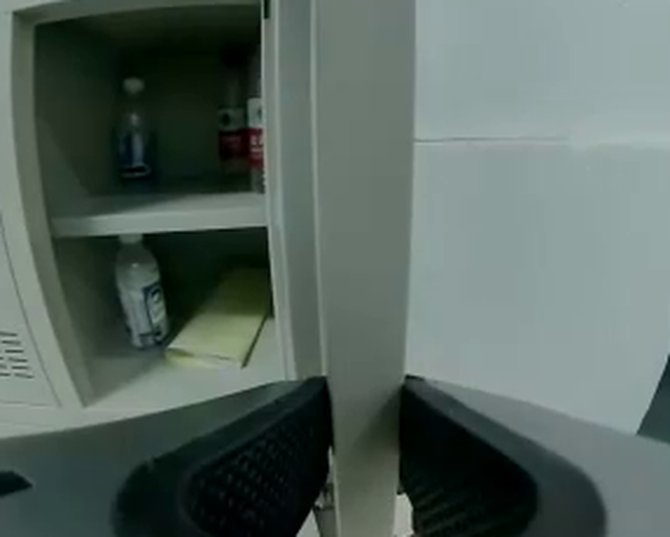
From this vantage point, how far off is the spot at column 159, row 164, in centimetres?
62.5 cm
From this vantage point, how far off is the door seen at column 365, row 61, in centimetres?
7.1 cm
From this vantage point, how far off is the spot at column 85, row 374, in centimetres?
38.2 cm
From this vantage point, how far off is the spot at column 166, row 192, in centimetres?
47.1 cm
From this vantage point, how far off is the spot at column 479, row 26, in centimetres?
23.0 cm
